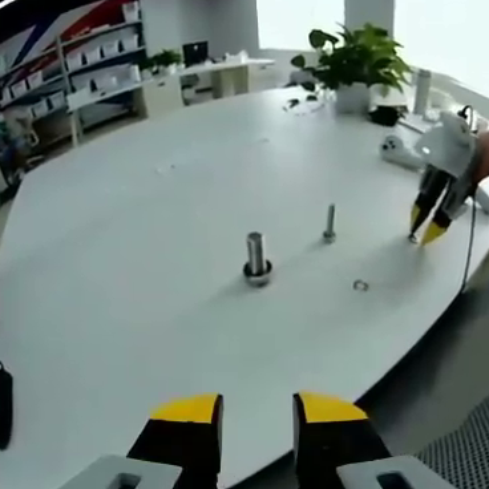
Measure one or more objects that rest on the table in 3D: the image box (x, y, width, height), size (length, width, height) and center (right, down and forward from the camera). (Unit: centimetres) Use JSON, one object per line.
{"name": "large metal bolt", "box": [243, 231, 29, 56], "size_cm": [3.3, 2.1, 6.7], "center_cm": [1.4, 2.3, 33.1]}

